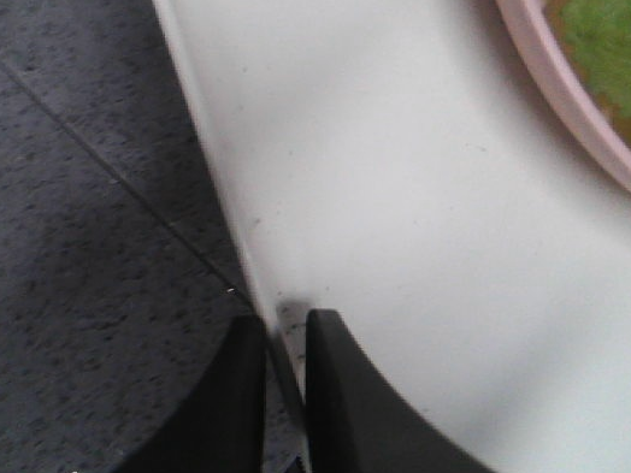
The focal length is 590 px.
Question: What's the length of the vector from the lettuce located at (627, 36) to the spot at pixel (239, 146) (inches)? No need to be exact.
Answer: I get 4 in.

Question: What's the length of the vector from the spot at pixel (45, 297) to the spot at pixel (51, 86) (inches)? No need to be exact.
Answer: I get 3 in.

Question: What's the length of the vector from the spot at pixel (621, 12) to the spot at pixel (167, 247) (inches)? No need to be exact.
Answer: I get 6 in.

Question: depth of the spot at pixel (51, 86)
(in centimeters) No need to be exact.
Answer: 22 cm.

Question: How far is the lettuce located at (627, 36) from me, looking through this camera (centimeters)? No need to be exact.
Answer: It's about 14 cm away.

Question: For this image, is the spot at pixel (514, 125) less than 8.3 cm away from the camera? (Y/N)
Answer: N

